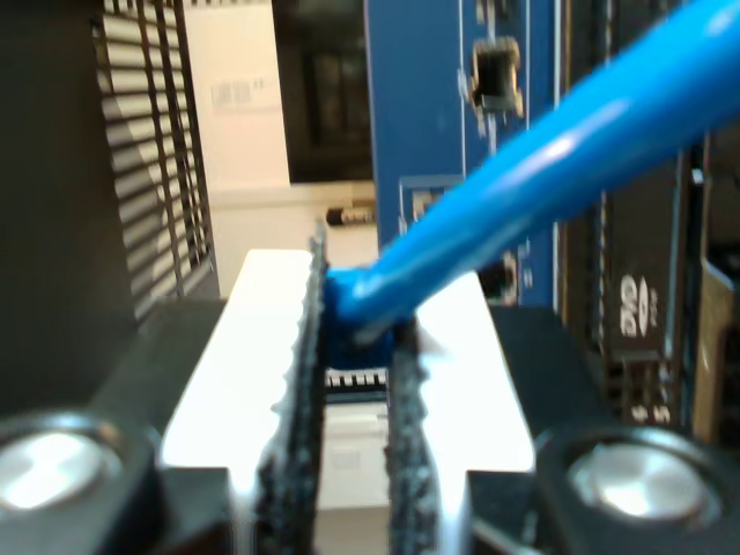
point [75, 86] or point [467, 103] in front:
point [467, 103]
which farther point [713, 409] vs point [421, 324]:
point [713, 409]
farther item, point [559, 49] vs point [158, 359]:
point [559, 49]
